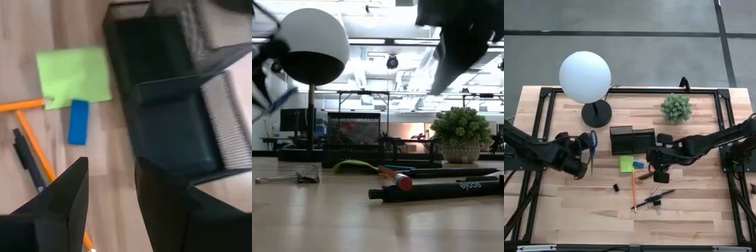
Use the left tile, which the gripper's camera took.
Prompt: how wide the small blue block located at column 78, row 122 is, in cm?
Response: About 2.0 cm

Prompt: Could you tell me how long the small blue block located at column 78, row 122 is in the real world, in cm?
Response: About 4.9 cm

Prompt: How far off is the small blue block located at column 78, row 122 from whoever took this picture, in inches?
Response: About 9.7 in

